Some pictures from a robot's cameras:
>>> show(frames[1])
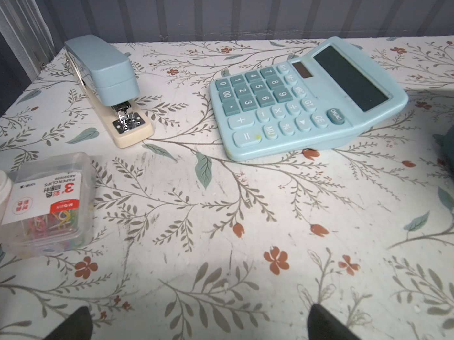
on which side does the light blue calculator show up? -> right
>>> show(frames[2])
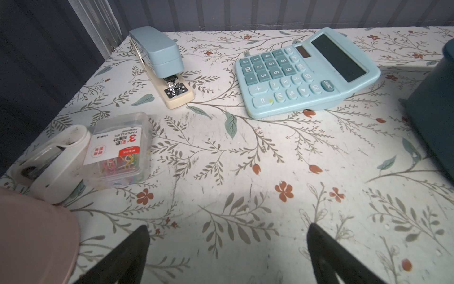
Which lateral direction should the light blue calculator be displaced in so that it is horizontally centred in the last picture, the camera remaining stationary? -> left
